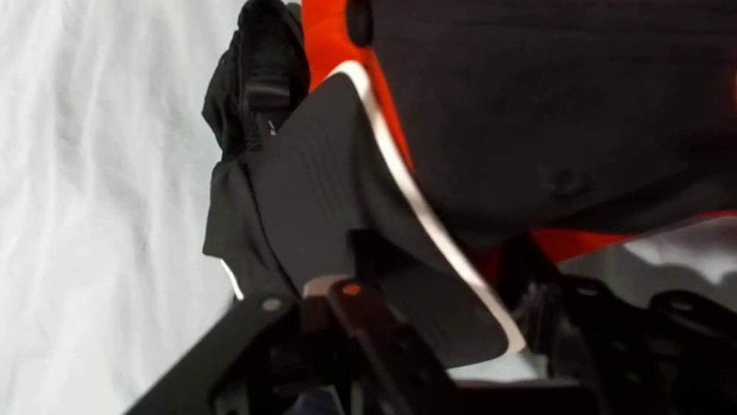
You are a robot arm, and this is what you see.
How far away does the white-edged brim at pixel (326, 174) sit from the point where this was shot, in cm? Roughly 17.2 cm
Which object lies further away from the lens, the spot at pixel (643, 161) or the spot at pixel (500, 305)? The spot at pixel (500, 305)
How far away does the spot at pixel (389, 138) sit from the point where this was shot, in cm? Roughly 16.0 cm
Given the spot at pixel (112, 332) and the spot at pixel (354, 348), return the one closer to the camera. The spot at pixel (354, 348)
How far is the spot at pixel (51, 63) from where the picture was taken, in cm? Roughly 42.1 cm
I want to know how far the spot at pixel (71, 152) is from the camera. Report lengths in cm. Roughly 40.6 cm
